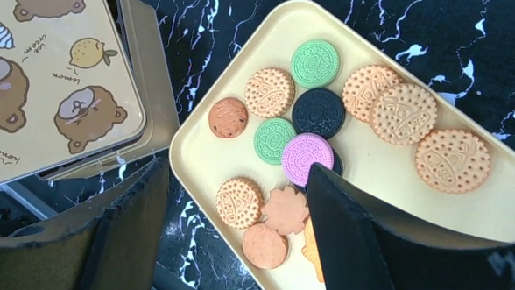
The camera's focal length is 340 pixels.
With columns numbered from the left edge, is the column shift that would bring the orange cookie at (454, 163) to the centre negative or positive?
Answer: negative
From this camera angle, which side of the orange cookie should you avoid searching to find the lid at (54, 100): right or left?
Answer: right
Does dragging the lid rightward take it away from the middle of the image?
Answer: no
